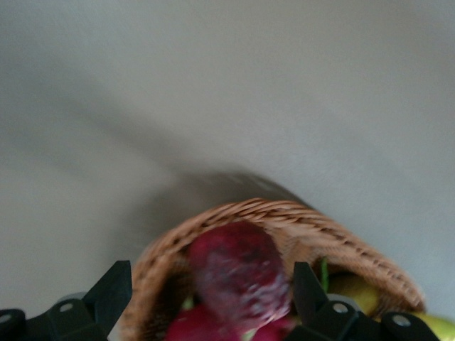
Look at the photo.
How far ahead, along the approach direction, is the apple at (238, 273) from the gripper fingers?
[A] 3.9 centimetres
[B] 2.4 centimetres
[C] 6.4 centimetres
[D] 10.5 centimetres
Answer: A
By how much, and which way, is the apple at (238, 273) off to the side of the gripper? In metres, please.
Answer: right by 0.017 metres
